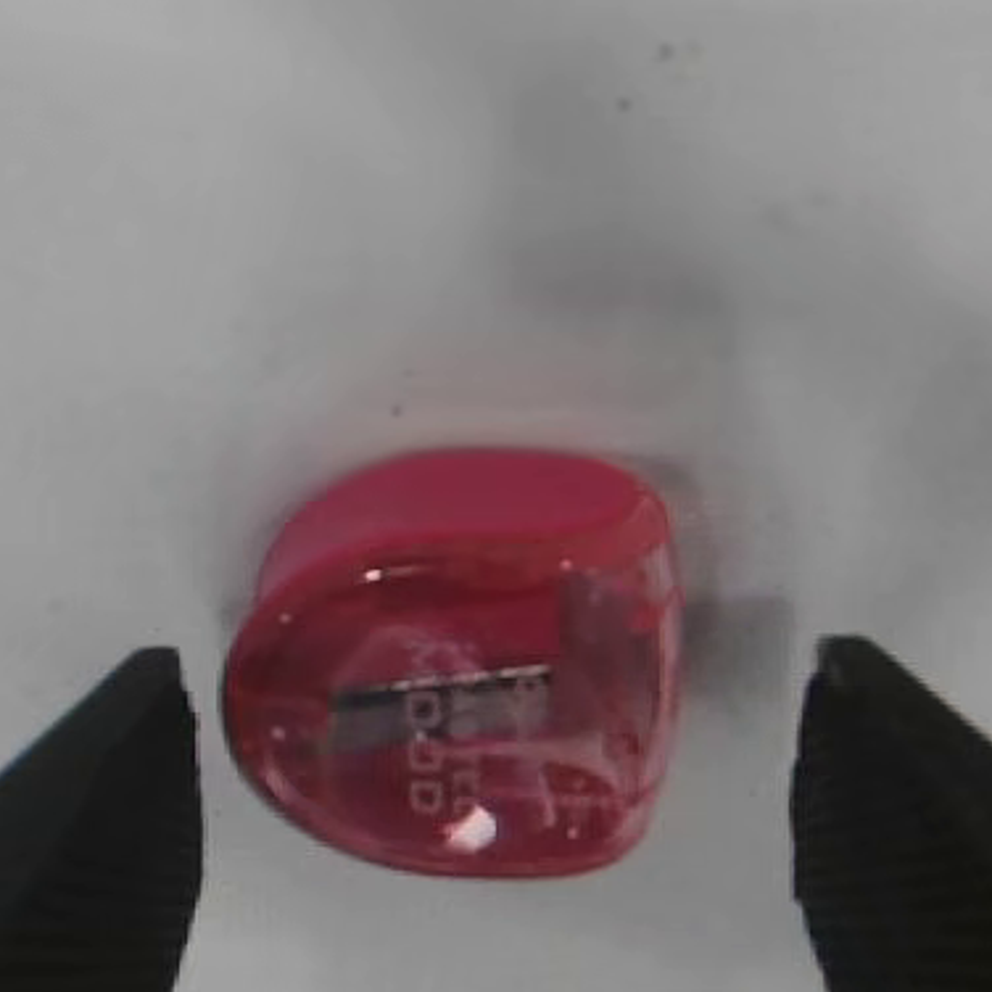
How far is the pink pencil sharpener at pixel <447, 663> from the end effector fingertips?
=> Something like 11 millimetres.
